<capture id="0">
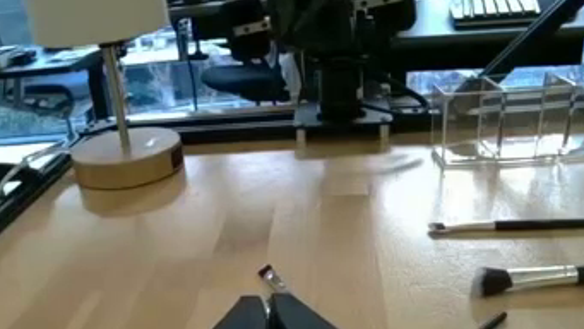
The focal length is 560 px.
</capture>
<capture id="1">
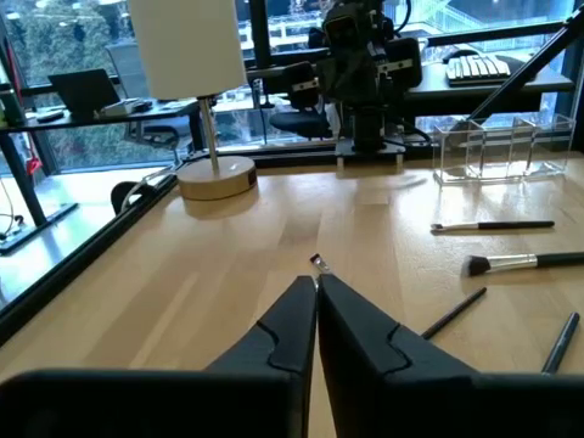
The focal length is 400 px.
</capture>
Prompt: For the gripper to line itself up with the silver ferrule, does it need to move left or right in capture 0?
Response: right

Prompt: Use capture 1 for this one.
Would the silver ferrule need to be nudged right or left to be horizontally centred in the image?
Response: left

